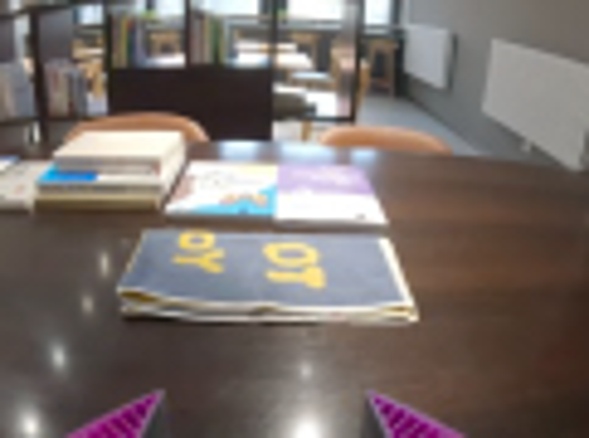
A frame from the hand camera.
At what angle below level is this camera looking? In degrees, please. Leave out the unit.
28

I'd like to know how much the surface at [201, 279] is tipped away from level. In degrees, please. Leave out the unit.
2

